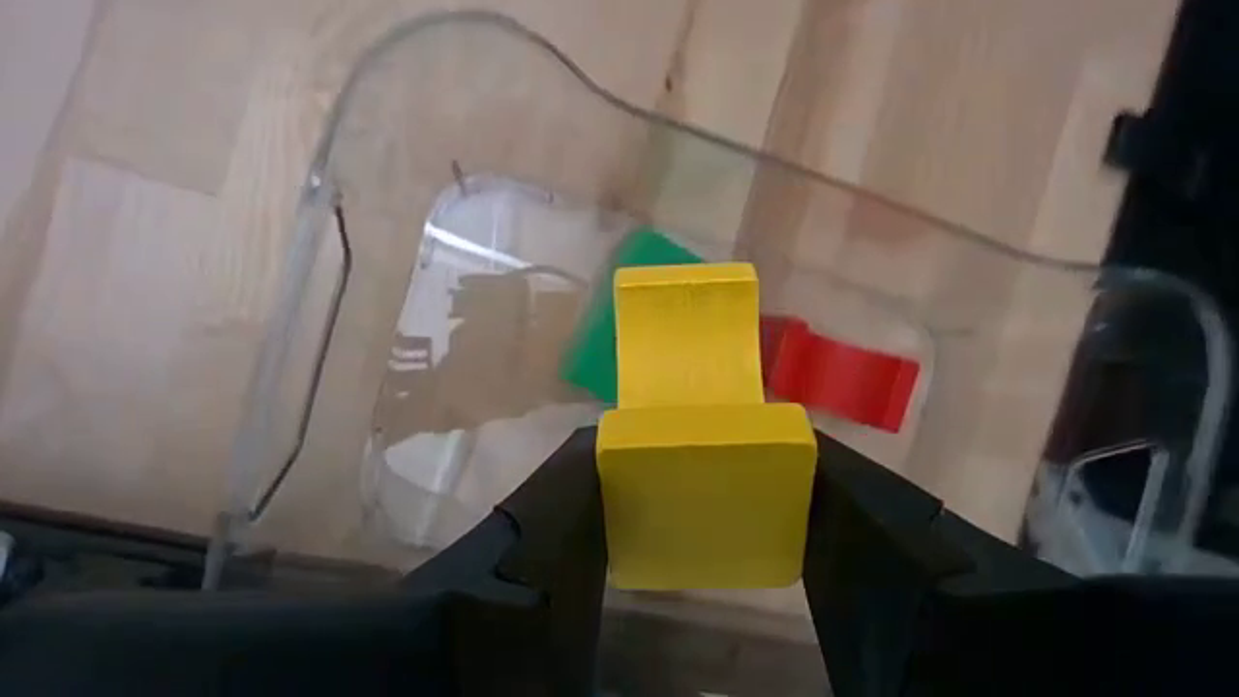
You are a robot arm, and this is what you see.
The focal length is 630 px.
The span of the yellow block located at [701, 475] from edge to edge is 0.03 m.
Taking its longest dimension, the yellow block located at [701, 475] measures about 0.05 m.
